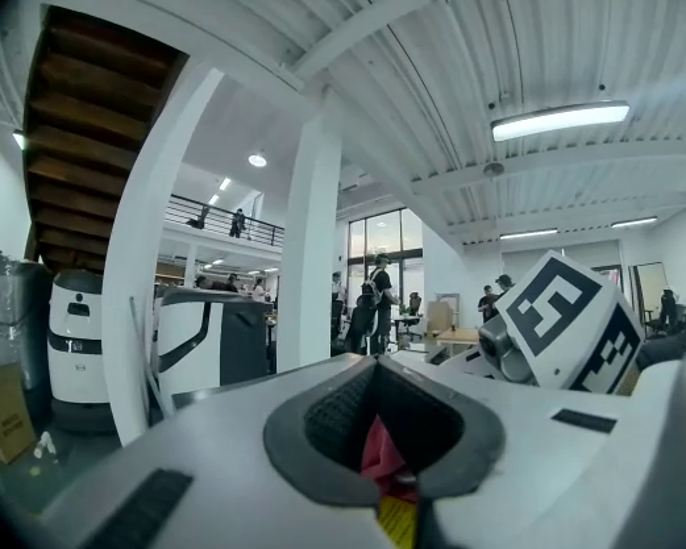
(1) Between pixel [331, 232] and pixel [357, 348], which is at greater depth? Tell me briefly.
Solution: Pixel [357, 348] is the farther one.
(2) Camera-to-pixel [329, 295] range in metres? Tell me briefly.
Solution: It's about 1.17 meters away.
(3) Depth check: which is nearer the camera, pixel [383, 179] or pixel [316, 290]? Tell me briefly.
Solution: Pixel [316, 290], it seems.
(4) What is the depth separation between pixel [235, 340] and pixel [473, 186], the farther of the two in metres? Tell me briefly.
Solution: by 1.09 meters
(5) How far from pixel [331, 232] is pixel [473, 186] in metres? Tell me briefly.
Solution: I'd say 2.38 meters.
